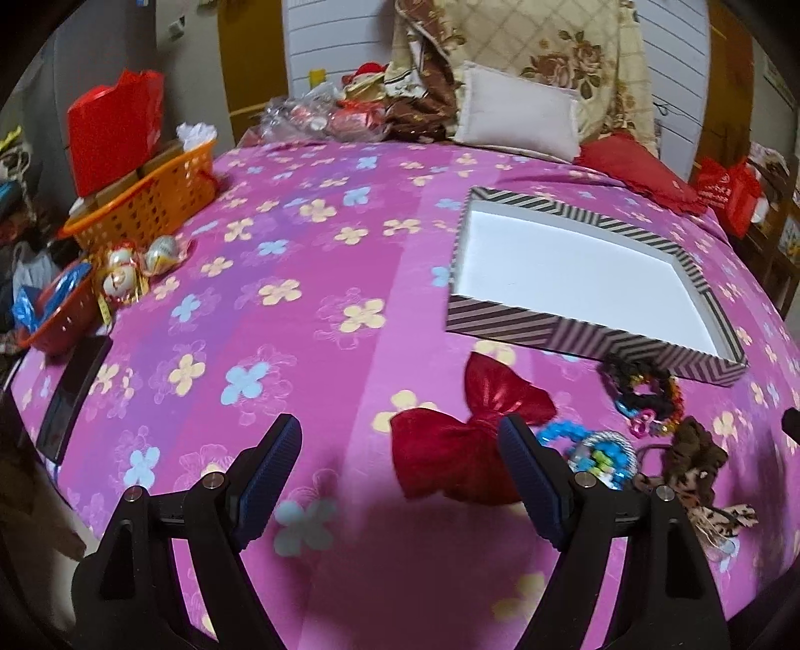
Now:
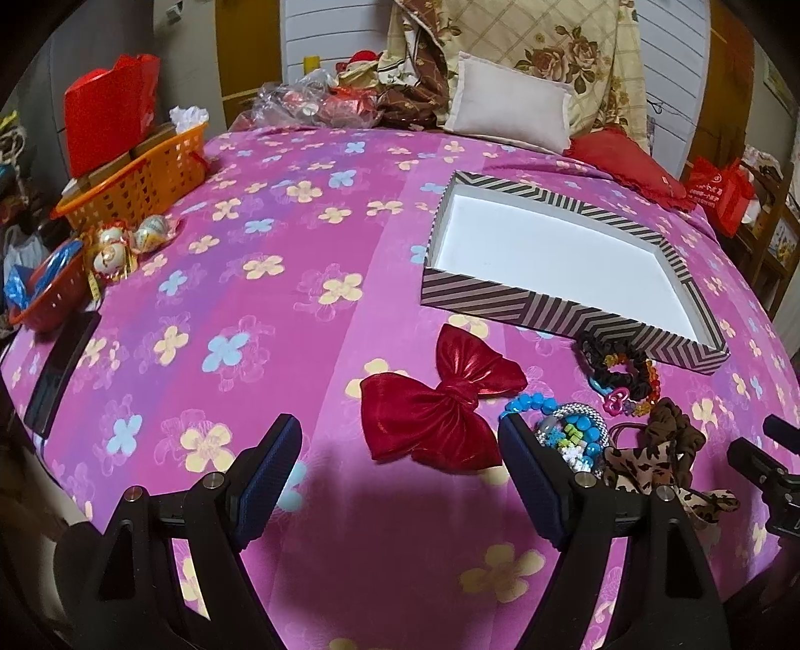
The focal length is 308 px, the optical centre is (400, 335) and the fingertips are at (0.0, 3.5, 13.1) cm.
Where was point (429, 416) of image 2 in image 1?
[461, 451]
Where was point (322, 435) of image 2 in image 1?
[352, 472]
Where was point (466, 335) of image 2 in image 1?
[494, 364]
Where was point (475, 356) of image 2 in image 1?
[505, 386]
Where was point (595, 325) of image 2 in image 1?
[620, 346]
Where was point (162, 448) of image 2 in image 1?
[182, 483]
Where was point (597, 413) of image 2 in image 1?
[625, 438]
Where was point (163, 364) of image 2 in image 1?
[179, 394]
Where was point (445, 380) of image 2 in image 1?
[475, 413]
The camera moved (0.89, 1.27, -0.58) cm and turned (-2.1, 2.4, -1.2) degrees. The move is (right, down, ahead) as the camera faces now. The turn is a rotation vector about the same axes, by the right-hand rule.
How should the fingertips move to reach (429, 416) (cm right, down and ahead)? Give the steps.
Match in image 1: (461, 451)
Lens distortion: too large to triangulate
Depth by eye ~ 15.9 cm
Right of the camera = (x - centre x) * depth / focal length = (429 - 400) * 15.9 / 308 = 1.5 cm
Down from the camera = (y - centre y) * depth / focal length = (416 - 335) * 15.9 / 308 = 4.2 cm
From the fingertips = (right, down, depth) - fingertips = (1.5, 4.2, 15.9) - (0.0, 3.5, 13.1) = (1.5, 0.7, 2.8) cm
Would the fingertips close on that exact spot? no
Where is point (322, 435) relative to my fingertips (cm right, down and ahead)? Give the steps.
Match in image 1: (352, 472)
Lens distortion: too large to triangulate
Depth by eye ~ 16.8 cm
Right of the camera ~ -4.5 cm
Down from the camera ~ 5.8 cm
From the fingertips = (right, down, depth) - fingertips = (-4.5, 5.8, 16.8) - (0.0, 3.5, 13.1) = (-4.5, 2.3, 3.7) cm
Would the fingertips close on that exact spot? no
